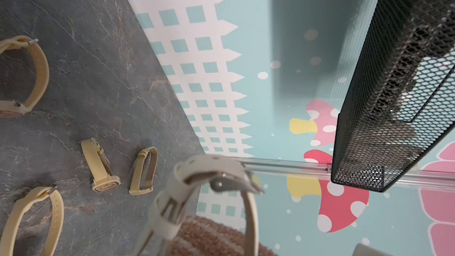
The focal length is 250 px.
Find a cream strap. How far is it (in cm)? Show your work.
Position in the image: (38, 193)
Endpoints: (5, 223), (58, 239)
Apparent size = sqrt((58 - 5)^2 + (239 - 223)^2) = 55 px
Real size: about 5.3 cm
Depth = focal length * real size / apparent size = 250 * 5.3 / 55 = 24.1 cm
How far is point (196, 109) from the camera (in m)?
0.667
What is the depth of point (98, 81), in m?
0.327
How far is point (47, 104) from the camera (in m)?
0.257
